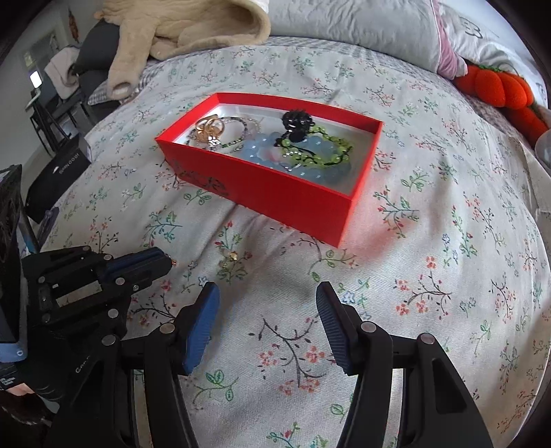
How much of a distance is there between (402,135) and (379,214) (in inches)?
5.41

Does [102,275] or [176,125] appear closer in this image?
[102,275]

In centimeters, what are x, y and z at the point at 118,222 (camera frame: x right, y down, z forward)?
(-16.5, -1.1, 18.9)

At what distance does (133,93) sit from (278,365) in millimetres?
921

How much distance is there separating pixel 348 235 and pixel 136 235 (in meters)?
0.193

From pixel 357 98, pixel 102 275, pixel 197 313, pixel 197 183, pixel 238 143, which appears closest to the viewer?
pixel 197 313

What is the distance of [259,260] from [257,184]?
53mm

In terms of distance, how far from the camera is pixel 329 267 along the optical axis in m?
0.139

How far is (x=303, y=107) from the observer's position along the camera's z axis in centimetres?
16.4

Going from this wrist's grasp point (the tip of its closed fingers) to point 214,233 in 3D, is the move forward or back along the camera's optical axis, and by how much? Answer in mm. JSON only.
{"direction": "forward", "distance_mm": 44}

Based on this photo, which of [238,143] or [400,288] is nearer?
[400,288]

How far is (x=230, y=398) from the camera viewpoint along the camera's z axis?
97mm

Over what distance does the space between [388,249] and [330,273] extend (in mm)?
50

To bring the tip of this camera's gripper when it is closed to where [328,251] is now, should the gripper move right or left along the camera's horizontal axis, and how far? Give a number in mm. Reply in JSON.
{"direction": "right", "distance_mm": 41}

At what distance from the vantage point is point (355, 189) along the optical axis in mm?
104

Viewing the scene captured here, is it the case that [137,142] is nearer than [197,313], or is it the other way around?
[197,313]

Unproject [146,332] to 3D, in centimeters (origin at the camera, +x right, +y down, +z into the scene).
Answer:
(-9.4, 7.6, 12.9)

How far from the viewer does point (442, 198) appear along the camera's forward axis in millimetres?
157

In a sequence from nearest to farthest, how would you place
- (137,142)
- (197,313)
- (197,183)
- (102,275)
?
(197,313) → (102,275) → (197,183) → (137,142)

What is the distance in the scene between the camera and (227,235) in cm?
17.0

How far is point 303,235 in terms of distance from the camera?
0.158 meters

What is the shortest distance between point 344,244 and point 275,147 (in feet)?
0.293

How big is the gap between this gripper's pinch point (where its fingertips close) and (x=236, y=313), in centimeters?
2.8

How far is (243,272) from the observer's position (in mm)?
149

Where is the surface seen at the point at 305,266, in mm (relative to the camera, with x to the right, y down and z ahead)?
(25, 23, 141)

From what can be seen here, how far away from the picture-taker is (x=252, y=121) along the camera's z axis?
18.6 centimetres

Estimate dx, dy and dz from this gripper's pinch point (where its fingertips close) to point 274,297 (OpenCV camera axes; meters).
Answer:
(0.003, 0.006, 0.004)
